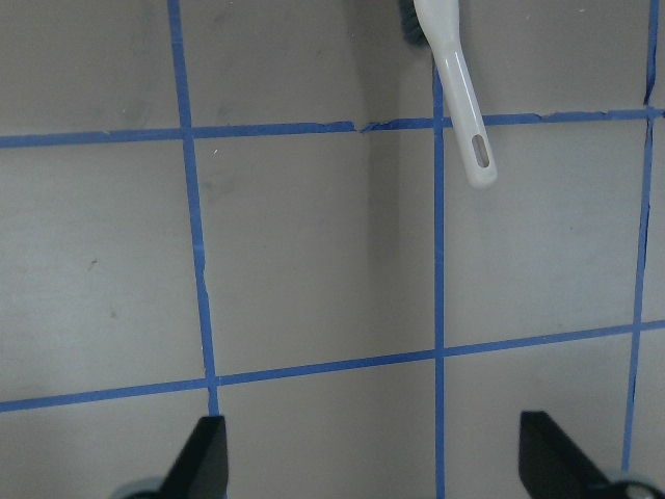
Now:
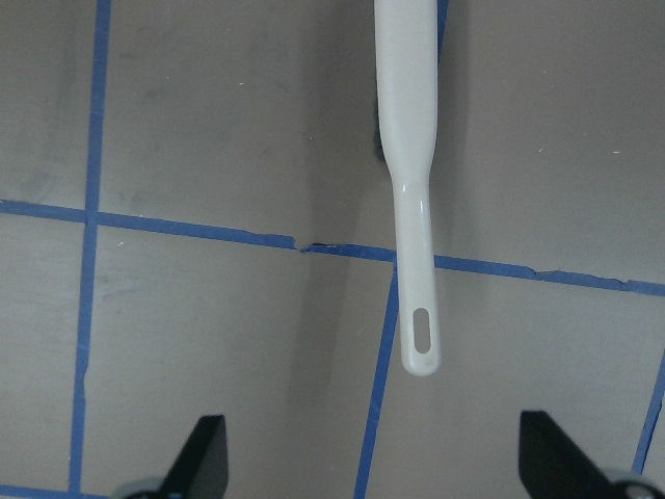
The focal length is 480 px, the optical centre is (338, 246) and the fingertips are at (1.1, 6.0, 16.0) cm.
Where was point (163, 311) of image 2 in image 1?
[259, 203]
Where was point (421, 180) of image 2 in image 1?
[454, 37]
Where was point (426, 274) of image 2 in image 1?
[474, 109]
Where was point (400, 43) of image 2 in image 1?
out of view
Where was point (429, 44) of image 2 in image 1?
out of view
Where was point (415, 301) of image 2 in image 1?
[472, 130]
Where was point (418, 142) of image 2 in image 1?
[447, 9]
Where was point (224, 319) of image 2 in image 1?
[309, 201]
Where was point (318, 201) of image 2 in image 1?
[367, 87]
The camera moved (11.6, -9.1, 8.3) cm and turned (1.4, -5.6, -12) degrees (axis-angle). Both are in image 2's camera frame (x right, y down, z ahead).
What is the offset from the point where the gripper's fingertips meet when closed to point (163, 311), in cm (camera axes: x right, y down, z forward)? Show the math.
In image 1: (259, 203)
Lens distortion: small
Corrected for the turn = (259, 203) rotated by (-1.4, 5.6, 12) degrees = (316, 205)
Disparity in x = 316 - 163 = 153 px
Pixels from centre = 316 - 338 = -22 px
Depth = (focal length × move right - pixels from centre × move ahead) / disparity = (480 × 11.6 - (-22) × 8.3) / 153 = (5568 - (-182.6)) / 153 = 5750.6 / 153 = 37.6 cm
Right of the camera = (x - centre x) × depth / focal length = (163 - 338) × 37.6 / 480 = -13.7 cm
Down from the camera = (y - centre y) × depth / focal length = (311 - 246) × 37.6 / 480 = 5.1 cm
Offset = (right, down, depth) - fingertips = (-13.7, 5.1, 37.6) - (1.1, 6.0, 16.0) = (-14.8, -0.9, 21.6) cm
Would the fingertips close on that exact spot? no
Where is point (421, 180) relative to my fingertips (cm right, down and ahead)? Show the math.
In image 1: (454, 37)
Lens distortion: small
Corrected for the turn = (454, 37) rotated by (-1.4, 5.6, 12) degrees = (545, 78)
Disparity in x = 545 - 421 = 124 px
Pixels from centre = 545 - 338 = 207 px
Depth = (focal length × move right - pixels from centre × move ahead) / disparity = (480 × 11.6 - 207 × 8.3) / 124 = (5568 - 1718.1) / 124 = 3849.9 / 124 = 31.0 cm
Right of the camera = (x - centre x) × depth / focal length = (421 - 338) × 31.0 / 480 = 5.4 cm
Down from the camera = (y - centre y) × depth / focal length = (180 - 246) × 31.0 / 480 = -4.3 cm
Offset = (right, down, depth) - fingertips = (5.4, -4.3, 31.0) - (1.1, 6.0, 16.0) = (4.3, -10.3, 15.0) cm
Would the fingertips close on that exact spot? no
